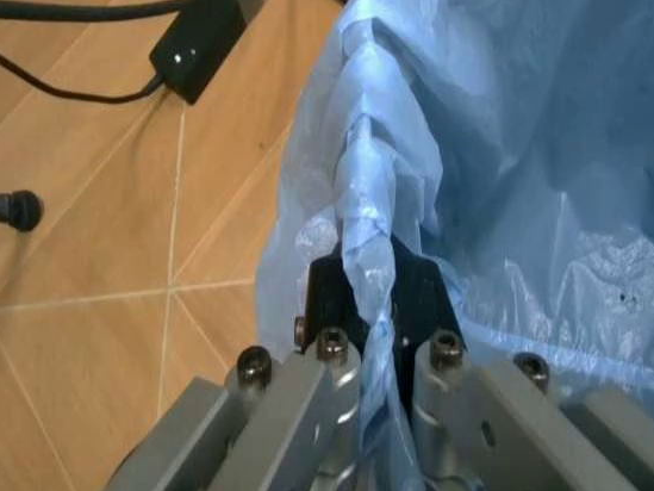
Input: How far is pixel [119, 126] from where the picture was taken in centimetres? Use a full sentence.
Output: Relative to the camera, pixel [119, 126] sits at a depth of 41.9 cm.
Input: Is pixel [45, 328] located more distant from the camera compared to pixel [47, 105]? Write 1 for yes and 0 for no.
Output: 0
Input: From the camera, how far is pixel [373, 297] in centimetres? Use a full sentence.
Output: The image puts pixel [373, 297] at a depth of 9.0 cm.
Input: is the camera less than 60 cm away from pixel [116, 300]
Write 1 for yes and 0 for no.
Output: 1
